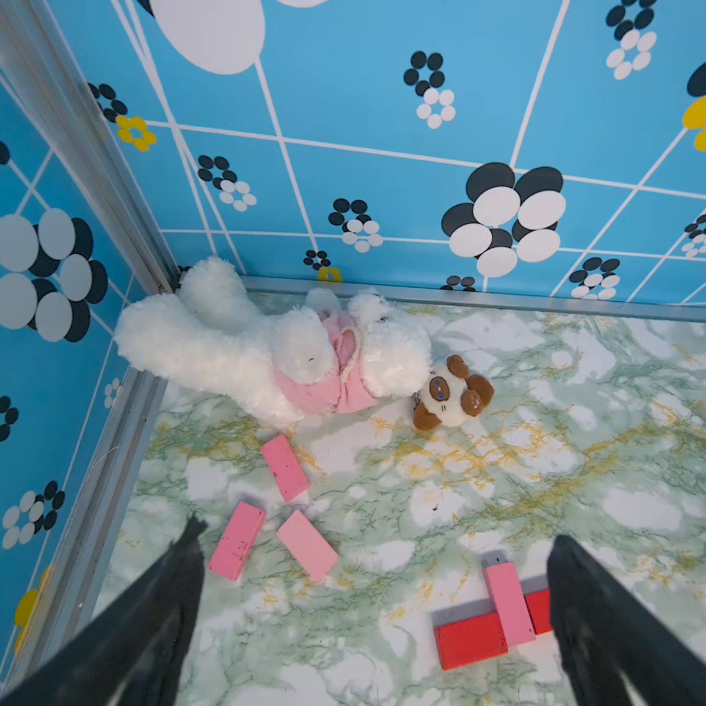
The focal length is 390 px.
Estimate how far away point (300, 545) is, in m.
0.386
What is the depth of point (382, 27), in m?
0.327
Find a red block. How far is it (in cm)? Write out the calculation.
Location: (469, 640)
Endpoints: (438, 650), (503, 632)
Span in pixels = √((503 - 438)² + (650 - 632)²) = 67 px
Real span ≈ 6.2 cm
Distance = focal length · real span / span in pixels = 390 · 6.2 / 67 = 36.1 cm
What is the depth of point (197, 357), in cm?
38.1
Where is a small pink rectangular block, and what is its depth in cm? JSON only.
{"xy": [246, 523], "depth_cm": 39.1}
